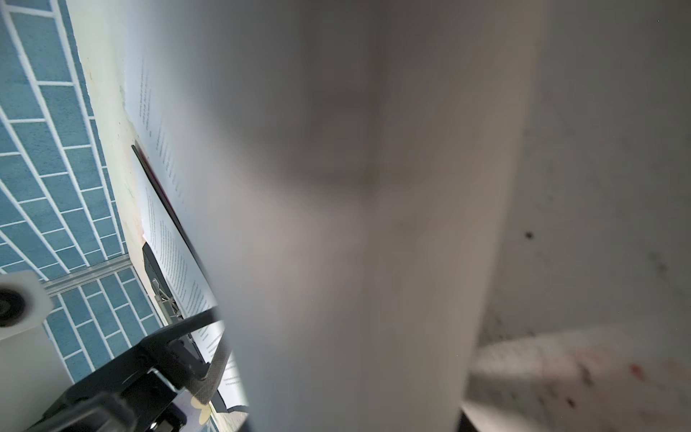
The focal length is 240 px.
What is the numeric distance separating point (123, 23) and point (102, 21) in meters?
0.059

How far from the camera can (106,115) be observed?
1.034 feet

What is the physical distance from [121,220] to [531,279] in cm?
78.6

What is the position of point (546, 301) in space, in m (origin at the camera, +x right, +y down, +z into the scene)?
(0.048, 0.017, 0.059)

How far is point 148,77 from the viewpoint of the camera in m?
0.179

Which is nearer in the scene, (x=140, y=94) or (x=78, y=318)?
(x=140, y=94)

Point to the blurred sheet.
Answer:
(355, 224)

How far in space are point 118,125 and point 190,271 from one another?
18.7 cm

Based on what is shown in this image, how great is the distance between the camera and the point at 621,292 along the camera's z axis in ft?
0.165

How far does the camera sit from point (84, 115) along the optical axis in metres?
0.396

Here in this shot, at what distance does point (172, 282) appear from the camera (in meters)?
0.374

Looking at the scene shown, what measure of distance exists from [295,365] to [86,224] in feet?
2.482

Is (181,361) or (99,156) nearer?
(181,361)

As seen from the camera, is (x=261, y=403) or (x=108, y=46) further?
(x=108, y=46)

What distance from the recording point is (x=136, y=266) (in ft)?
2.342

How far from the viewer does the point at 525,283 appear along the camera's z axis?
0.061 m

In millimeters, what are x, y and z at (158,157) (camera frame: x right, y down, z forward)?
(-181, -60, 229)

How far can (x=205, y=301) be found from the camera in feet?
0.907
